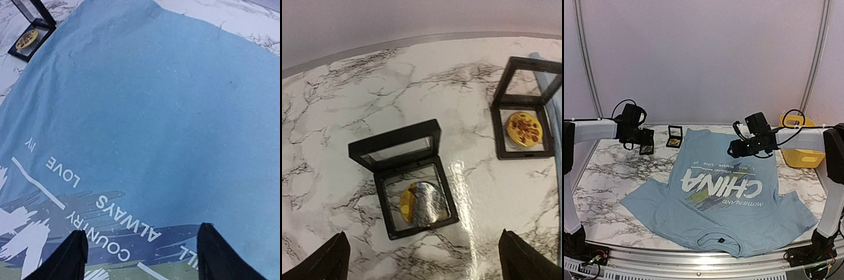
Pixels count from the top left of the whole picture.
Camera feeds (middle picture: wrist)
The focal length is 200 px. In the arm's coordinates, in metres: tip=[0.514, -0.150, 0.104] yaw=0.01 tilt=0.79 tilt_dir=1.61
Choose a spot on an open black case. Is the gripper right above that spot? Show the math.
Open black case: at (416, 192)
Where the gripper would land: (427, 231)
Gap right in the image ≈ -0.011 m
Gap up in the image ≈ 0.038 m
Image right, in the arm's axes = (cos(yaw), sin(yaw)) = (cos(0.01), sin(0.01)) = (1.000, 0.010)
Image up, in the arm's axes = (-sin(yaw), cos(yaw)) = (-0.010, 1.000)
Move = gap right × image right + gap up × image up = -0.011 × (1.000, 0.010) + 0.038 × (-0.010, 1.000) = (-0.011, 0.038) m
New position = tip + move = (0.514, -0.150) + (-0.011, 0.038) = (0.503, -0.112) m
Length of the move = √((-0.011)² + 0.038²) = 0.040 m
Lined up (within 0.02 m)? 0.040 ≥ 0.02, so no
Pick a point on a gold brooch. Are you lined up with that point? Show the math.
Gold brooch: at (524, 128)
Where the gripper would land: (427, 231)
Gap right in the image ≈ 0.108 m
Gap up in the image ≈ 0.100 m
Image right, in the arm's axes = (cos(yaw), sin(yaw)) = (cos(0.01), sin(0.01)) = (1.000, 0.010)
Image up, in the arm's axes = (-sin(yaw), cos(yaw)) = (-0.010, 1.000)
Move = gap right × image right + gap up × image up = 0.108 × (1.000, 0.010) + 0.100 × (-0.010, 1.000) = (0.107, 0.101) m
New position = tip + move = (0.514, -0.150) + (0.107, 0.101) = (0.621, -0.049) m
Length of the move = √(0.107² + 0.101²) = 0.147 m
Lined up (within 0.02 m)? 0.147 ≥ 0.02, so no
